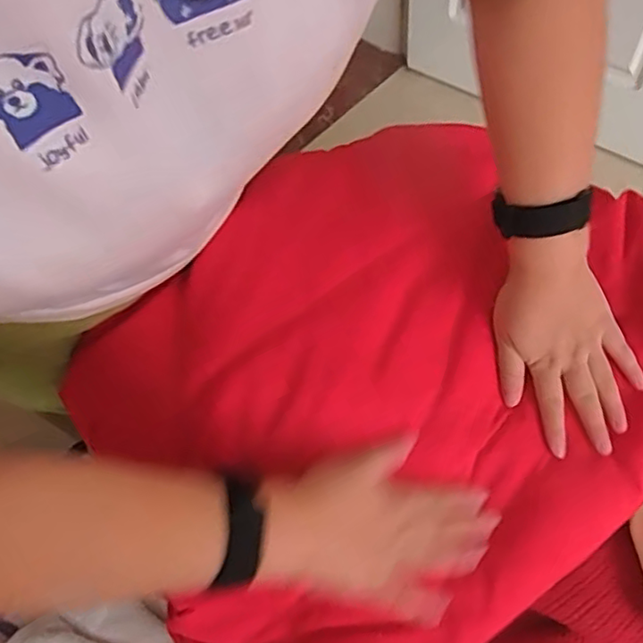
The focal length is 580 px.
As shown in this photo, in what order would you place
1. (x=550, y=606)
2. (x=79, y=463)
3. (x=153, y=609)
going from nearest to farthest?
(x=79, y=463), (x=550, y=606), (x=153, y=609)

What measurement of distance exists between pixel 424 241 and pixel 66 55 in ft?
1.167

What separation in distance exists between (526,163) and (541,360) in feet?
0.504

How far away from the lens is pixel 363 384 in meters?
0.453

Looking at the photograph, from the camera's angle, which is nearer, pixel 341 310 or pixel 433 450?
pixel 433 450

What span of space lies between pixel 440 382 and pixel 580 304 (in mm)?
128

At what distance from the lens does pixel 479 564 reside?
40.9 centimetres

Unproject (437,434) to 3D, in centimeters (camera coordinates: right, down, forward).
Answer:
(9.3, 9.1, 43.9)

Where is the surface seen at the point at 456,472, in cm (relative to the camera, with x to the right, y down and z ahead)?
(10.8, 12.0, 43.2)

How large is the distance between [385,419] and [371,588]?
0.412ft

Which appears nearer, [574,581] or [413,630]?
[413,630]

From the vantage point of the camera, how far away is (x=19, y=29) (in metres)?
0.198

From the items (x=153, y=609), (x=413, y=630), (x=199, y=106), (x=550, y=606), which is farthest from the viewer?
(x=153, y=609)

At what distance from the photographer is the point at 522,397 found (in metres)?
0.452

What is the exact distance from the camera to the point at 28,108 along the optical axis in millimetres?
217

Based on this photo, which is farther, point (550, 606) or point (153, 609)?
point (153, 609)

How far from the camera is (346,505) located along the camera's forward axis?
38.5cm

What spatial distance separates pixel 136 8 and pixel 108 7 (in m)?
0.012

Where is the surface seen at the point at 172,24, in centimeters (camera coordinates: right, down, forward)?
(-4.9, -10.2, 23.7)

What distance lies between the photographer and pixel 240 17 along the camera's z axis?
24.5 cm

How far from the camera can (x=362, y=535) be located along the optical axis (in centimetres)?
38.5

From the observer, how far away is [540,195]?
394mm

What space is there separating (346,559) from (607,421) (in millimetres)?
239
